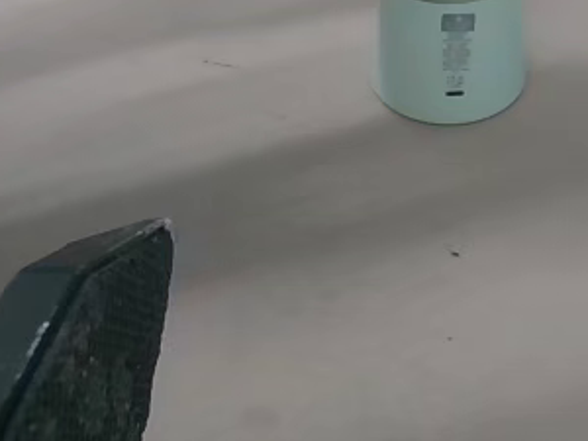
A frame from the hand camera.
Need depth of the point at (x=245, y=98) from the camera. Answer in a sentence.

Seen from the camera, the point at (x=245, y=98) lies at a depth of 40.0 centimetres.

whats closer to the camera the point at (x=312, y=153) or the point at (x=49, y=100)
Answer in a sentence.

From the camera's viewpoint, the closer of the point at (x=312, y=153) and the point at (x=49, y=100) is the point at (x=312, y=153).

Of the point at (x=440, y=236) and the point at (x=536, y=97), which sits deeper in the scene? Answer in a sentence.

Between the point at (x=440, y=236) and the point at (x=536, y=97), the greater distance from the camera belongs to the point at (x=536, y=97).

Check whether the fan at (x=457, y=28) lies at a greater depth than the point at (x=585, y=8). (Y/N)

N.

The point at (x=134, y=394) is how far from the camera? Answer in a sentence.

Seen from the camera, the point at (x=134, y=394) lies at a depth of 8.8 centimetres.

